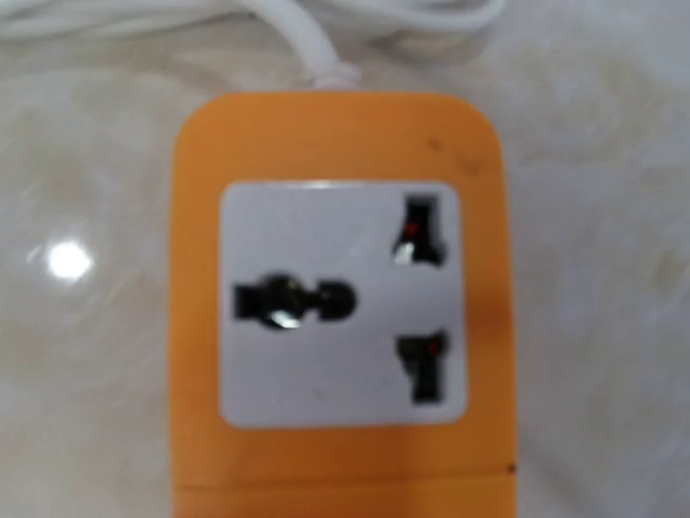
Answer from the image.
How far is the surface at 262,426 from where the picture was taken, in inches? It's roughly 2.8 inches from the lens.
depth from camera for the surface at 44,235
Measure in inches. 5.3 inches or so.
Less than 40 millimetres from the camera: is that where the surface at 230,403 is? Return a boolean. false
